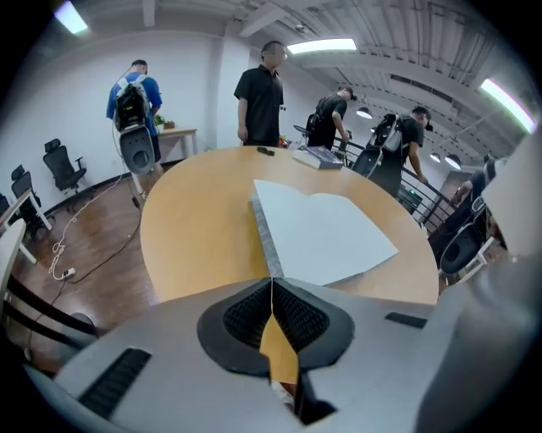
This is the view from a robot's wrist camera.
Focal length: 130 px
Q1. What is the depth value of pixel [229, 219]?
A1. 232 millimetres.

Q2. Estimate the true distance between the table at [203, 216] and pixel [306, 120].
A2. 4671 millimetres.

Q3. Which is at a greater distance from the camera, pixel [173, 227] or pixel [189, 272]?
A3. Pixel [173, 227].

